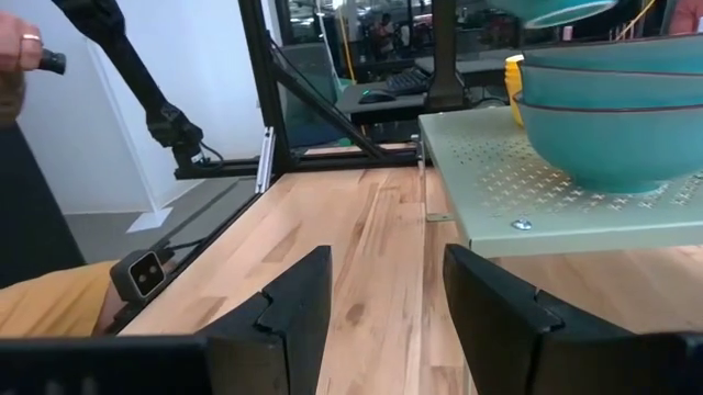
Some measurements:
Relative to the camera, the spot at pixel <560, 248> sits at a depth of 17.8 cm.
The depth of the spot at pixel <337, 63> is 350.7 cm.
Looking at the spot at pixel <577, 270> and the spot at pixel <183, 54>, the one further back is the spot at pixel <183, 54>.
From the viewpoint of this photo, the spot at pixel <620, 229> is 17.3 cm away.
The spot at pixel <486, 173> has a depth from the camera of 26.1 cm.
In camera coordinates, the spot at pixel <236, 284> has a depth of 43.5 cm.
